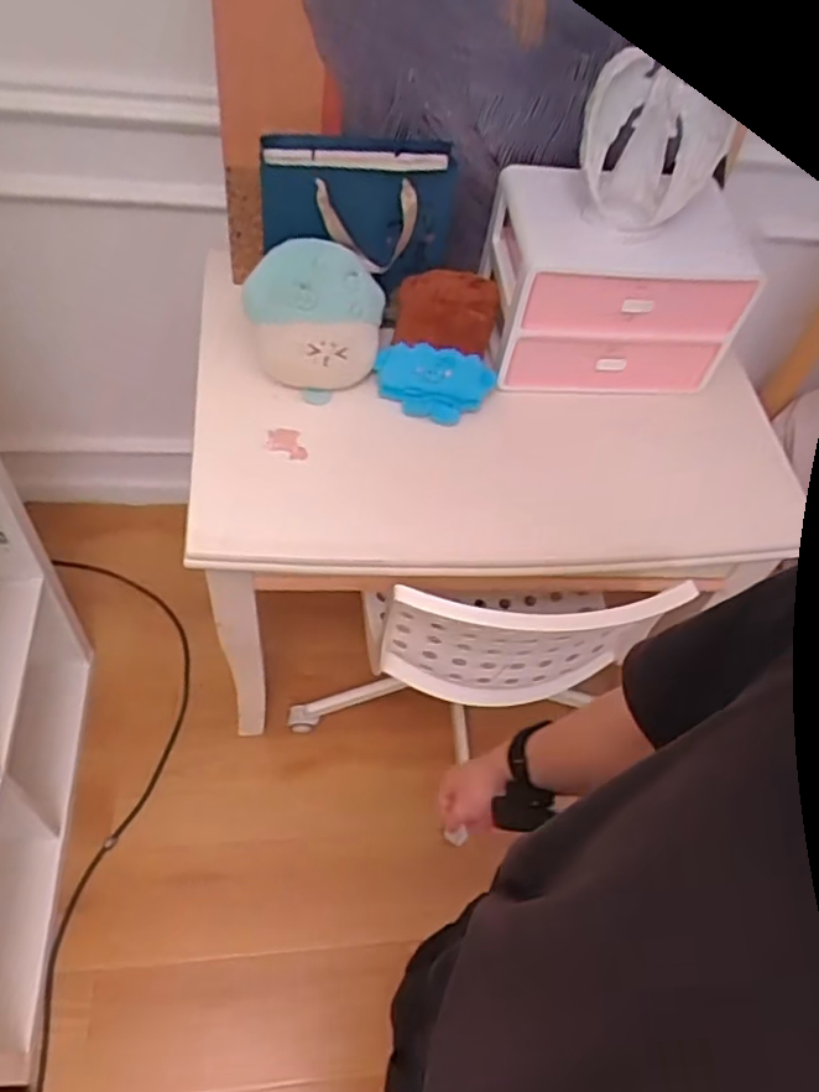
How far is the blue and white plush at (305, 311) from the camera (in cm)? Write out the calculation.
Edges: (314, 238), (314, 403)
Physical size ≈ 24.0 cm
Apparent size = 403 − 238 = 165 px
Focal length ≈ 770 px
Depth = focal length × physical size / apparent size = 770 × 24.0 / 165 = 112.0 cm
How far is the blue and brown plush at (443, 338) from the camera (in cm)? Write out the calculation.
Edges: (442, 269), (442, 425)
Physical size ≈ 23.7 cm
Apparent size = 425 − 269 = 156 px
Depth = focal length × physical size / apparent size = 770 × 23.7 / 156 = 117.0 cm
